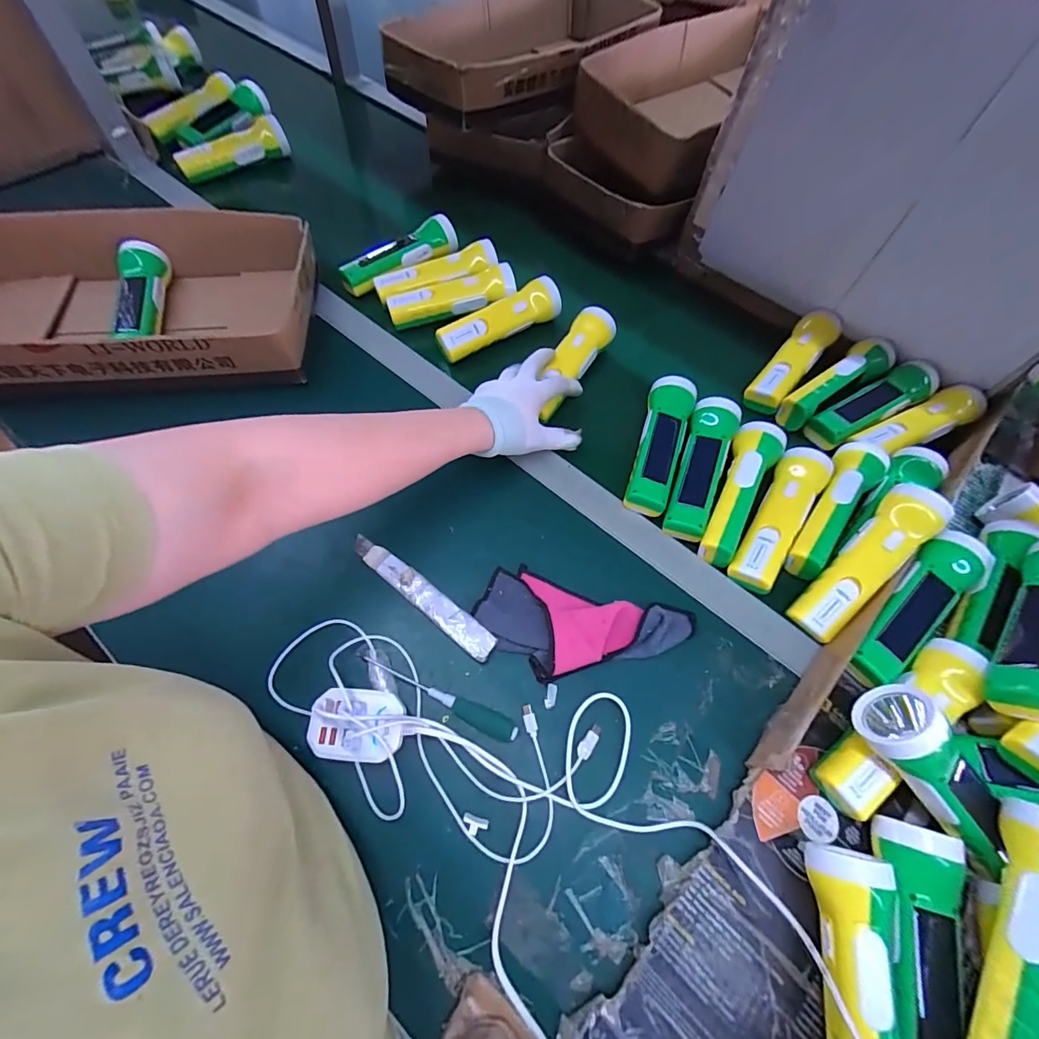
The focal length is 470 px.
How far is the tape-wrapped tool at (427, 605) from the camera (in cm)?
44.9
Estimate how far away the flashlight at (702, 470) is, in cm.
51.2
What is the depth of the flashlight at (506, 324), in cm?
60.1
